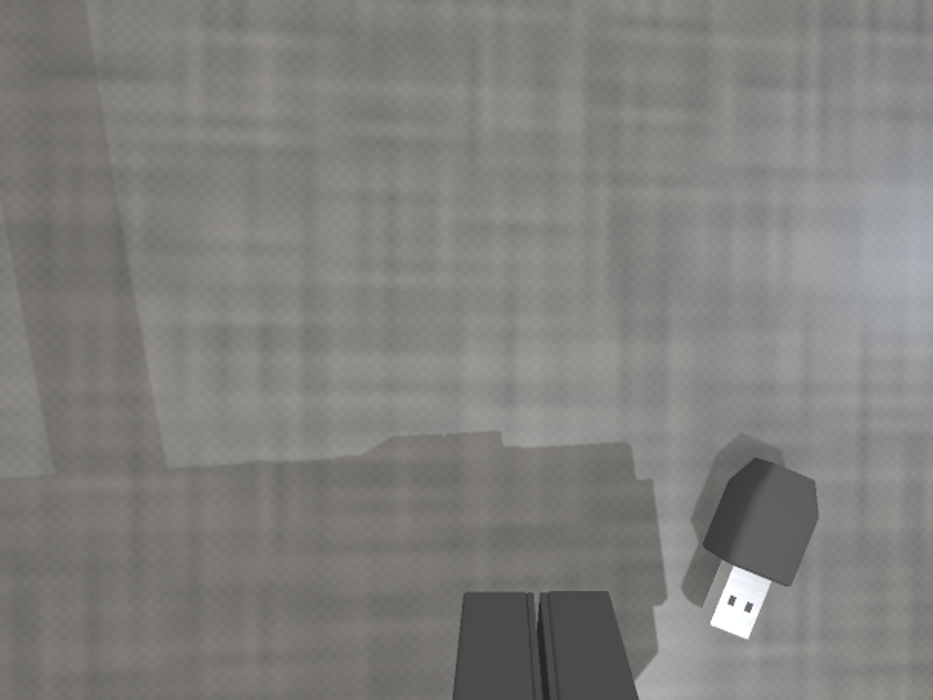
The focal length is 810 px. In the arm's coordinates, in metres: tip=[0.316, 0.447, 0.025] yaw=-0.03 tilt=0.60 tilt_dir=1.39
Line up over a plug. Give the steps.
Plug: at (757, 541)
Where the gripper would land if lowered straight down: (496, 547)
Error right in the picture ≈ 0.045 m
Error up in the picture ≈ 0.003 m
Picture right, in the arm's axes = (cos(yaw), sin(yaw)) = (cos(-0.03), sin(-0.03)) = (1.000, -0.030)
Picture up, in the arm's axes = (-sin(yaw), cos(yaw)) = (0.030, 1.000)
Move = error right * picture right + error up * picture up = 0.045 * (1.000, -0.030) + 0.003 * (0.030, 1.000) = (0.045, 0.002) m
Goal = tip + move = (0.316, 0.447) + (0.045, 0.002) = (0.361, 0.449) m
Distance to move = sqrt(0.045^2 + 0.002^2) = 0.045 m
Lined up already (within 0.02 m)? 0.045 >= 0.02, so no
